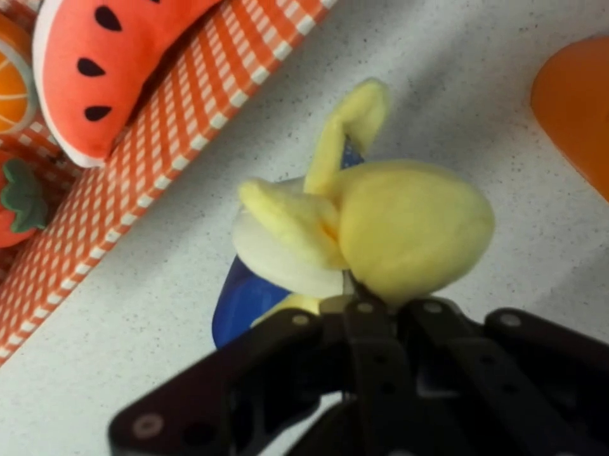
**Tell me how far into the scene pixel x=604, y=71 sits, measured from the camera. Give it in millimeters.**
Roughly 199 mm

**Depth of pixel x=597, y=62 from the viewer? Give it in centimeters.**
Roughly 21.1 cm

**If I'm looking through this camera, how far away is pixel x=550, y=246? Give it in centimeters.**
Roughly 32.3 cm

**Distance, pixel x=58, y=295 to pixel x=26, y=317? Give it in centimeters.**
Roughly 2.1 cm

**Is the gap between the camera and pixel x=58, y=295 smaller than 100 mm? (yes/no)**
No

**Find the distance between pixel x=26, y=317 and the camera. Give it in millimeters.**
Roughly 204 mm

